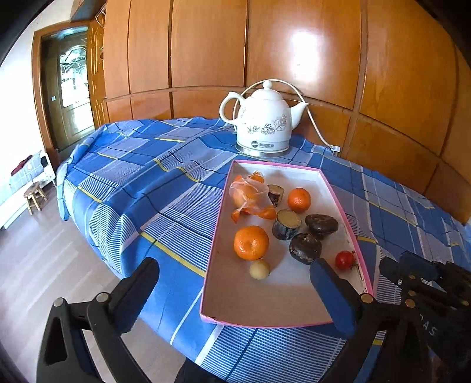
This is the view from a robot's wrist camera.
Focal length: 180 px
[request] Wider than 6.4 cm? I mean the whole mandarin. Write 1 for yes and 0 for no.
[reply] 0
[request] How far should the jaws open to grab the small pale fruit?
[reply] Approximately 2.2 cm
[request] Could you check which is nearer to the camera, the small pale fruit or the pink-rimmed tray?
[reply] The small pale fruit
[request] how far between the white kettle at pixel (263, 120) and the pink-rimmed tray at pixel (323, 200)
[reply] Approximately 23.0 cm
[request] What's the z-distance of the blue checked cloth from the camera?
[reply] Approximately 34.1 cm
